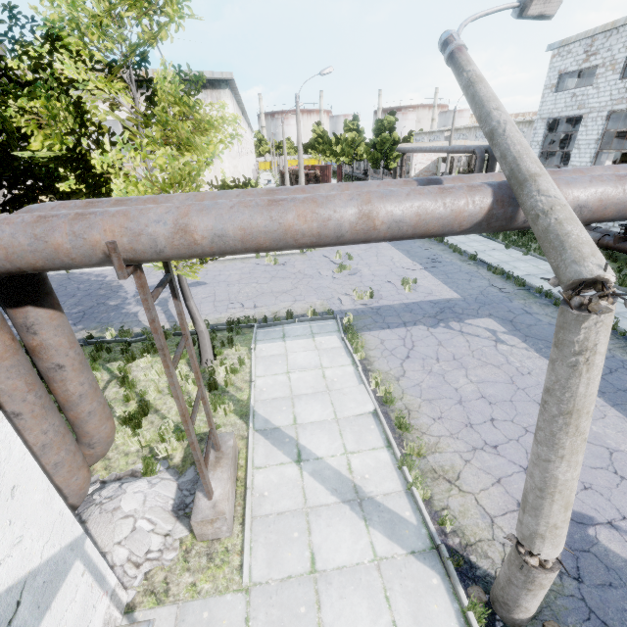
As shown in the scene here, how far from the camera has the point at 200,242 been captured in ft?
10.4

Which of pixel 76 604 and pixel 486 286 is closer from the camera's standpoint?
pixel 76 604

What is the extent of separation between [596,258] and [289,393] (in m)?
7.05

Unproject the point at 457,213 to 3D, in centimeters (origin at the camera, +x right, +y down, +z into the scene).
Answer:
(157, -110, 343)

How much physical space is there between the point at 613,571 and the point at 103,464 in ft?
30.5

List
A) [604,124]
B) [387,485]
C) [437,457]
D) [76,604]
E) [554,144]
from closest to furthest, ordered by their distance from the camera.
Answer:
[76,604] < [387,485] < [437,457] < [604,124] < [554,144]

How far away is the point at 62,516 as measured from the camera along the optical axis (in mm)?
3594

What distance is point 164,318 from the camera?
12.7 metres

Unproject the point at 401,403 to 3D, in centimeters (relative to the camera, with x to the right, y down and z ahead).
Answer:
(223, 228, 797)

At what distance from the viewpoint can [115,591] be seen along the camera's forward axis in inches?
174

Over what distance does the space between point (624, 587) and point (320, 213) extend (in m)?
6.82

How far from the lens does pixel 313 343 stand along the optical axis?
1059 centimetres

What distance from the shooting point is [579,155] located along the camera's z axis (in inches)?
813

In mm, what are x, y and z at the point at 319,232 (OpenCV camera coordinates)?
(67, -852, 3305)

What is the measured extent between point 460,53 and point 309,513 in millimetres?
7480

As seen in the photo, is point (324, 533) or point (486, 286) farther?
point (486, 286)

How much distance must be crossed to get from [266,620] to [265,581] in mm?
459

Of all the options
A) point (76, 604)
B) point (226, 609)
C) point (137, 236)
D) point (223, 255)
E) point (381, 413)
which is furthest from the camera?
point (381, 413)

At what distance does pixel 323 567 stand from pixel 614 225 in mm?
24763

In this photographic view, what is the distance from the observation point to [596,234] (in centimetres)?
1596

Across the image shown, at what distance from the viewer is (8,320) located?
1319 centimetres

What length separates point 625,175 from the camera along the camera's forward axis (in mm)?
3705

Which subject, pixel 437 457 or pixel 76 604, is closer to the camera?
pixel 76 604
